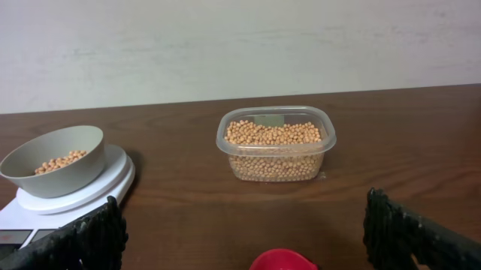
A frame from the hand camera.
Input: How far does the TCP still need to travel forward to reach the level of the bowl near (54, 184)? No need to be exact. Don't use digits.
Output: Sixteen centimetres.
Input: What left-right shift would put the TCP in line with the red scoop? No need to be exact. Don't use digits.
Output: Four centimetres to the right.
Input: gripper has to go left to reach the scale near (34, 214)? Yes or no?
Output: Yes.
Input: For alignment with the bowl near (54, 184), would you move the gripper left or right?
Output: Left.
